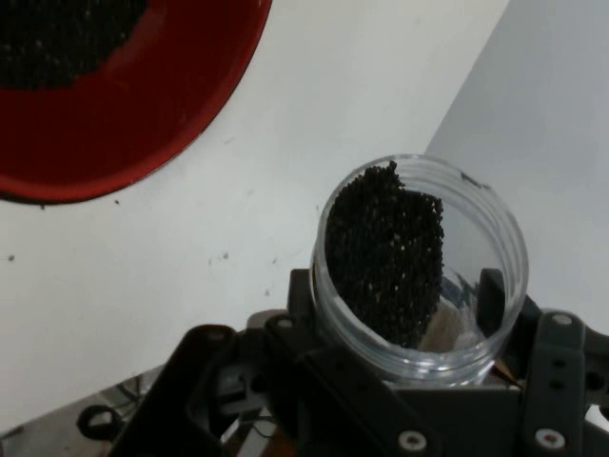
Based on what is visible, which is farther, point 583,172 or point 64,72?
point 583,172

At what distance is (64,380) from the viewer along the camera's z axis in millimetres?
382

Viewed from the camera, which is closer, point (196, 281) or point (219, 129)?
point (219, 129)

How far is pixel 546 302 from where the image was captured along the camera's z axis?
110.3cm

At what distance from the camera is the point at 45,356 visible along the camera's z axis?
1.156ft

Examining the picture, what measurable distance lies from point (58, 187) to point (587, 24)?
0.988 m

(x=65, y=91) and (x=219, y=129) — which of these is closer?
(x=65, y=91)

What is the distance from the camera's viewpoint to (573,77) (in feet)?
3.267

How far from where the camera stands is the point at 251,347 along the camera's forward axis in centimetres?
14.7

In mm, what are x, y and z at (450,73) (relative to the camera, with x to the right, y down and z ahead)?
(176, -188, 702)

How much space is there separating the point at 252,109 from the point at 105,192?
0.601 ft

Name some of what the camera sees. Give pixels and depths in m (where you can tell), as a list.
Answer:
- jar (420, 268)
- red bowl (143, 123): 0.244 m

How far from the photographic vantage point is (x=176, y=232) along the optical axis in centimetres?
39.8

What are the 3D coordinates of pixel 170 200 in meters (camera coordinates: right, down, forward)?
(-0.087, -0.018, 0.372)

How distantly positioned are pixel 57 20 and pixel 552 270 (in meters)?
1.045

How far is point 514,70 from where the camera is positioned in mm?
1065

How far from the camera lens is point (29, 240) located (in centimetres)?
29.3

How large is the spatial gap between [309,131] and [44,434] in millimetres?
1226
